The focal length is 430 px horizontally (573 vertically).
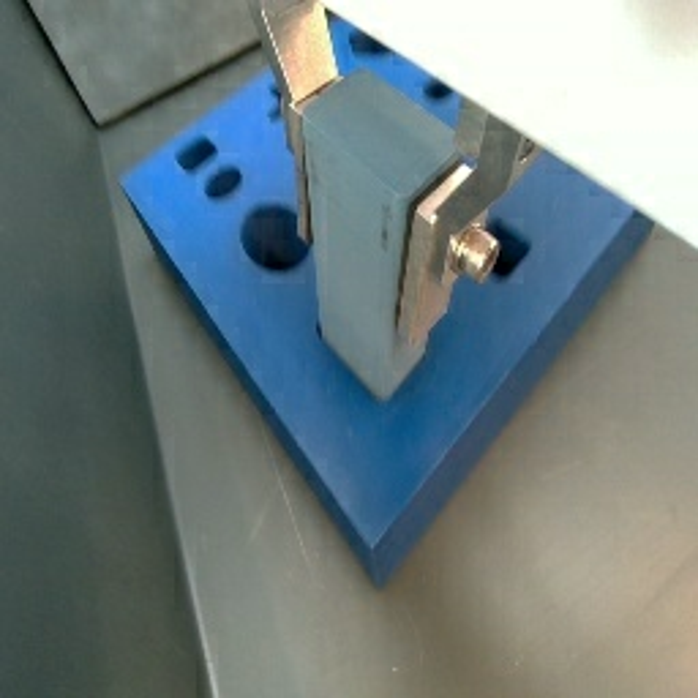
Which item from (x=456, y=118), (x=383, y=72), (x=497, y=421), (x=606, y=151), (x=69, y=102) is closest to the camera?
(x=606, y=151)

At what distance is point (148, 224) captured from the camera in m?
0.24

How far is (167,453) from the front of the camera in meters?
0.23

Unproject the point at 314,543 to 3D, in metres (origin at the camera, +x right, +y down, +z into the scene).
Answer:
(-0.012, 0.067, 0.197)

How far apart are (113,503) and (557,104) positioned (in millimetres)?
193

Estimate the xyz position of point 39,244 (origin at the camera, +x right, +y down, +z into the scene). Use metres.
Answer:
(-0.162, -0.043, 0.227)

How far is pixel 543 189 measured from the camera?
20.8 cm

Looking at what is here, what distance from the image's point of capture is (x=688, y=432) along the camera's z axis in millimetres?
196

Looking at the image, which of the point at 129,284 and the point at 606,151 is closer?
the point at 606,151

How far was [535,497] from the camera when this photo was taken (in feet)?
0.63

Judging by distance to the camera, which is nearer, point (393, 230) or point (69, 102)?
point (393, 230)

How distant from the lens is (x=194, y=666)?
0.18 meters

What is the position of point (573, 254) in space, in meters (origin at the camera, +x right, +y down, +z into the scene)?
(0.103, -0.032, 0.188)

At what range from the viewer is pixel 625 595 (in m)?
0.17

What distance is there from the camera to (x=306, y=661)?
176 mm

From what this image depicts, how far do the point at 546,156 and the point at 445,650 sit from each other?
18.3 centimetres

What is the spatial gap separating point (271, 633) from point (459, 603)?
0.08 meters

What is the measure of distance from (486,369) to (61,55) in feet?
1.36

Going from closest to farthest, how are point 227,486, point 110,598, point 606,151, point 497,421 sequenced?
point 606,151, point 110,598, point 497,421, point 227,486

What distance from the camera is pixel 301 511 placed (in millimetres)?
205

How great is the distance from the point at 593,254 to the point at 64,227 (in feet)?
0.95

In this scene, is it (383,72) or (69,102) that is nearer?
(383,72)

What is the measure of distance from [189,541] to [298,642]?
2.57 inches
